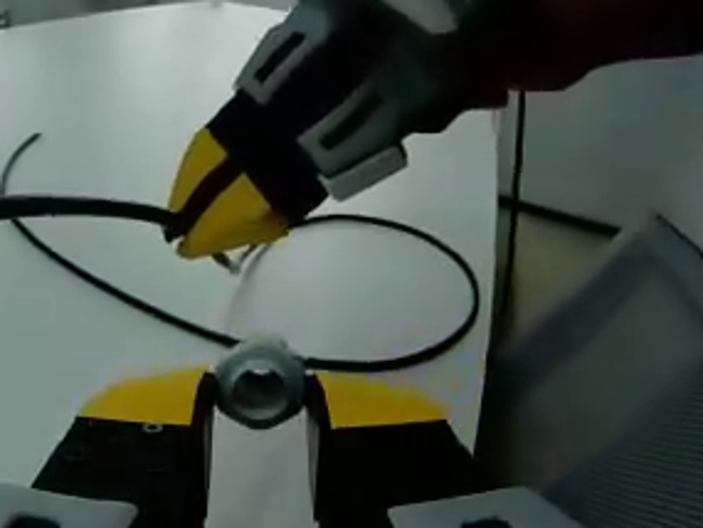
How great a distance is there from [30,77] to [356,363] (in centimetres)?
76.9

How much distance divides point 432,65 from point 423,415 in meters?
0.13

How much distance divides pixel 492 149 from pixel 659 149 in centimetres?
185.2

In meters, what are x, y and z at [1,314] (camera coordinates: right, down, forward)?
(-0.249, 0.050, 0.318)

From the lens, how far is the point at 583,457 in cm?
29.7

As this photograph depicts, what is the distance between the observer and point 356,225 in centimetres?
55.2

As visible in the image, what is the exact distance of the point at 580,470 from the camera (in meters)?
0.29

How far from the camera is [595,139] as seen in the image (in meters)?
2.26

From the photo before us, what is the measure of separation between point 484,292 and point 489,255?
7.4 cm

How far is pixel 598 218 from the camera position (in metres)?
2.44

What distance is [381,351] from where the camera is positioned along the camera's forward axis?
1.301 feet

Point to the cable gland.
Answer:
(257, 383)

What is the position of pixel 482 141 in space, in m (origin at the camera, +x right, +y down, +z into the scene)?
(0.237, -0.206, 0.891)

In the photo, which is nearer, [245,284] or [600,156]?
[245,284]

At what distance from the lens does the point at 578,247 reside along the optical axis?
235.1 centimetres

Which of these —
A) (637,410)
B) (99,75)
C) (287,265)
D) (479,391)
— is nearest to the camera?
(637,410)

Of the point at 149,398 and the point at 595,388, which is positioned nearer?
the point at 149,398

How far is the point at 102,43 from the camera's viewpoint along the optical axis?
39.98 inches
